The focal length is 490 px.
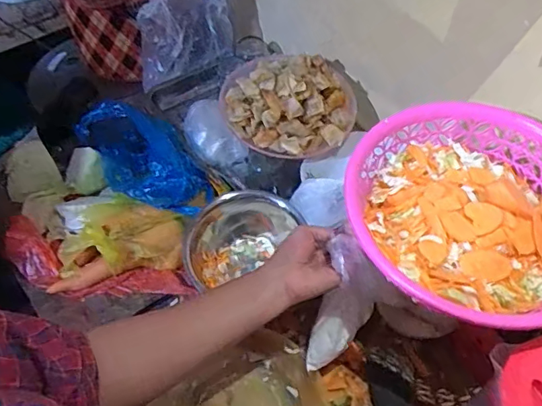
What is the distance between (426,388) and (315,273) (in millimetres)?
277

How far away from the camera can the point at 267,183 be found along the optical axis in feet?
2.686

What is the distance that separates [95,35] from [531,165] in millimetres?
869

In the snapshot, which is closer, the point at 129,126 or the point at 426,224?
the point at 426,224

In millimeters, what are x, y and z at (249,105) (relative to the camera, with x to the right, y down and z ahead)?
(-34, -156, 788)

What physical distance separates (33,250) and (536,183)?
27.98 inches

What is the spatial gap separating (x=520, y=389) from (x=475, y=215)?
173 millimetres

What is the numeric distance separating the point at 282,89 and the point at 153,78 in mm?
399

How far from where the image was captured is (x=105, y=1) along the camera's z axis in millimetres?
951

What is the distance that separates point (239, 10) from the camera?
38.33 inches

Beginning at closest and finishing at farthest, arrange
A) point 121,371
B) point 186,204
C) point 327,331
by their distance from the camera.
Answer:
point 121,371 → point 327,331 → point 186,204

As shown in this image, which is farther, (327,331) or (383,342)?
(383,342)

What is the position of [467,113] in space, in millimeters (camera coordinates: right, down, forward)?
(224, -102, 563)

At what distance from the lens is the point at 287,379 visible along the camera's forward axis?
649mm

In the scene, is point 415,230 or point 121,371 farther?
point 415,230

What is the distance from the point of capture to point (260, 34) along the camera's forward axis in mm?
1014

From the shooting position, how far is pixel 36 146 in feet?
2.901

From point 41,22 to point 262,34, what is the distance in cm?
71.6

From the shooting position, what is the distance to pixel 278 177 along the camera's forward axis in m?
0.810

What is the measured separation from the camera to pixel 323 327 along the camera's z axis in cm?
59.8

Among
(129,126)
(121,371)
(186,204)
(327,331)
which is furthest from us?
(129,126)

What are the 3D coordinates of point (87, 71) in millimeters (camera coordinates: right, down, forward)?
(-445, -318, 1196)

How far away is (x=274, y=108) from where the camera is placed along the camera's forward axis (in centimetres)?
74.5
